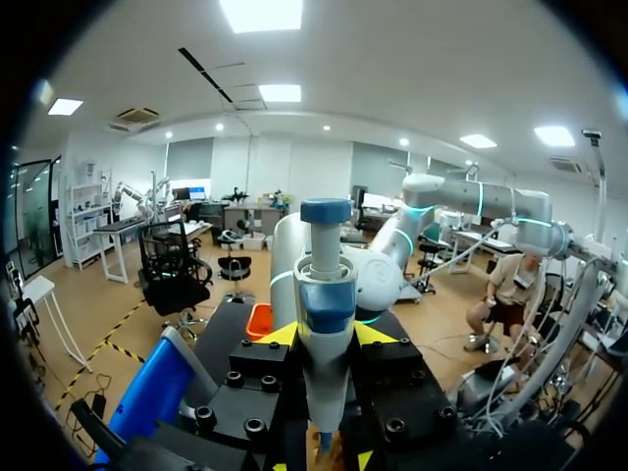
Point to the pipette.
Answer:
[324, 295]

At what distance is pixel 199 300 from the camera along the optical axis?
4.030ft

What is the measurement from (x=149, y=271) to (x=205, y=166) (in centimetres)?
463.1

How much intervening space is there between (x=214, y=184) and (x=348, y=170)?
3.590 meters

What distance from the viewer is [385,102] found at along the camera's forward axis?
254.2 cm

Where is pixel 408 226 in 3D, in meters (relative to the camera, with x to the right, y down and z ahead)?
(0.229, -0.051, 0.528)

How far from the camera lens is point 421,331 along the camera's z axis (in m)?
1.779

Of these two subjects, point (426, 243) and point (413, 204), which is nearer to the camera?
point (413, 204)

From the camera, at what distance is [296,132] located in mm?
4520

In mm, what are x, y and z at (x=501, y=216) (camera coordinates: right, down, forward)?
(509, -82, 429)

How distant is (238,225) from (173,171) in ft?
13.352

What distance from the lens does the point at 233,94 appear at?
7.635 feet

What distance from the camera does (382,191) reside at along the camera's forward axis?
17.920ft

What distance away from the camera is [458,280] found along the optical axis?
119.70 inches

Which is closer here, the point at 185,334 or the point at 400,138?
the point at 185,334

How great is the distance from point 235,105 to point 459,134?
4.199 m

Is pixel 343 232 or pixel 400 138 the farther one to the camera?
pixel 400 138

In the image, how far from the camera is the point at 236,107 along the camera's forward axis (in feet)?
9.429
